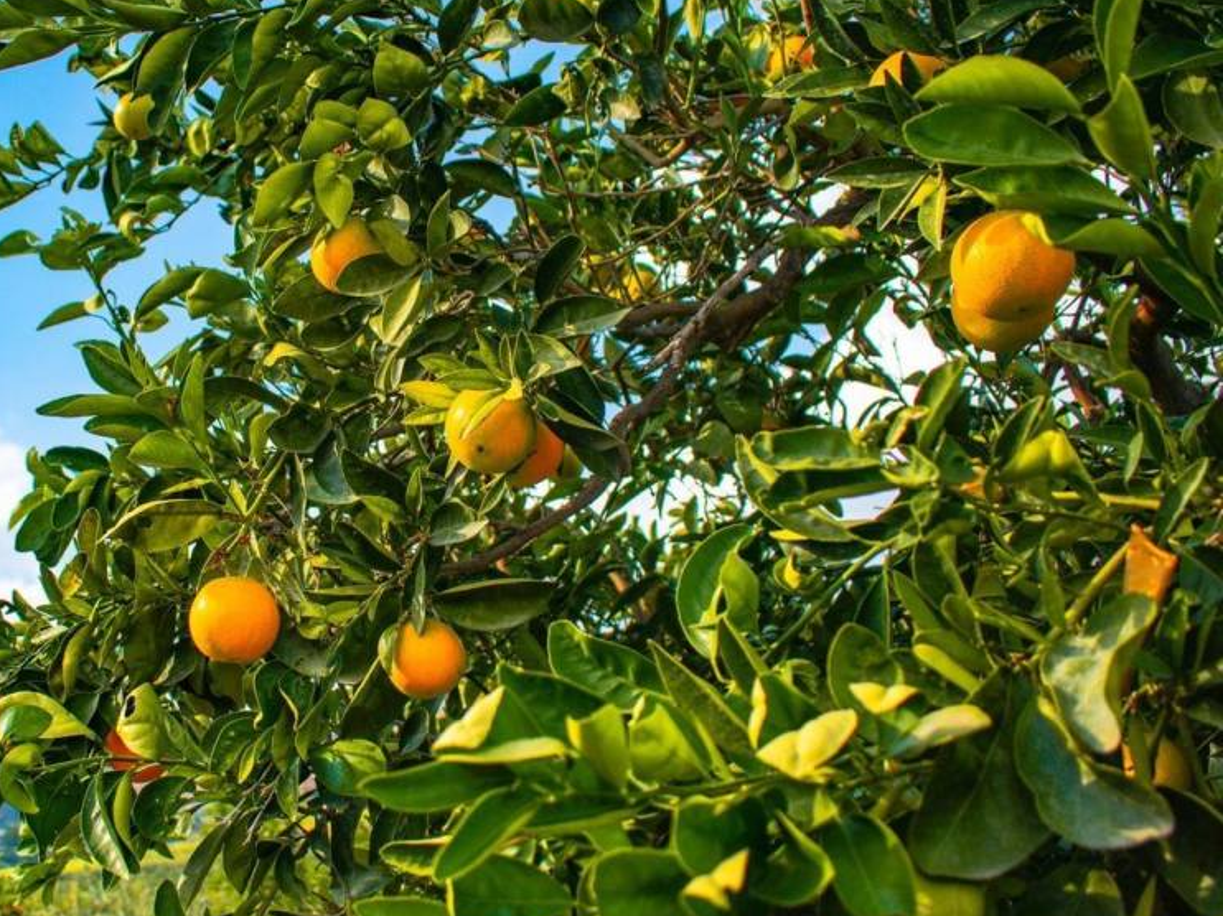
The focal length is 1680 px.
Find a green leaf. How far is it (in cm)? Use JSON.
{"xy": [978, 806], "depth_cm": 71.5}
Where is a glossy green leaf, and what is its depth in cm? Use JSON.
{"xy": [988, 139], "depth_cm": 77.7}
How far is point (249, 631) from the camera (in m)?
1.154
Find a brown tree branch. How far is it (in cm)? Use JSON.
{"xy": [670, 371], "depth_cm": 131.6}
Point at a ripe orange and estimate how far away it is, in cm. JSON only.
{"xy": [1006, 280], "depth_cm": 93.8}
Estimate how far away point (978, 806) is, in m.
0.715
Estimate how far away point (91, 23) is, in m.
1.168
